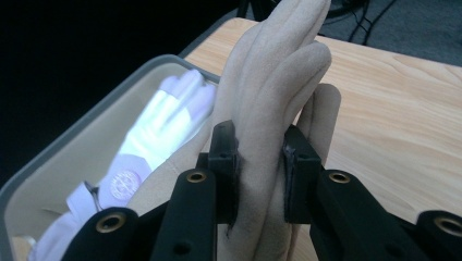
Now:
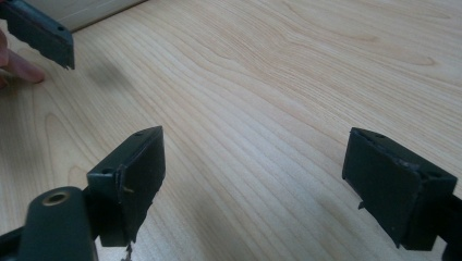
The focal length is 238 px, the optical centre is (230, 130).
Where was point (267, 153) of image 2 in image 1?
out of view
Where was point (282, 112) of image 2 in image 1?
out of view
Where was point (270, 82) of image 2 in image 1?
out of view
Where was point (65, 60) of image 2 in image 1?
moved
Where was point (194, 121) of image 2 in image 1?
out of view
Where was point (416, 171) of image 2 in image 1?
on the gripper
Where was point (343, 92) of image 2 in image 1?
out of view
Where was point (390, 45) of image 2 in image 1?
out of view
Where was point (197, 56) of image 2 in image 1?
out of view
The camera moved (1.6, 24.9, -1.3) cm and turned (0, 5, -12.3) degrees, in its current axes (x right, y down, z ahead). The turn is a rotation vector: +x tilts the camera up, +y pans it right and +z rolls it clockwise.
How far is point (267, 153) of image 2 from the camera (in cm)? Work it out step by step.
In image 1: out of view, so can't triangulate
Depth by eye ≈ 13.1 cm
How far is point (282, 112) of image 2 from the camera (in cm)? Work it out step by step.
In image 1: out of view, so can't triangulate
Depth by eye ≈ 14.8 cm
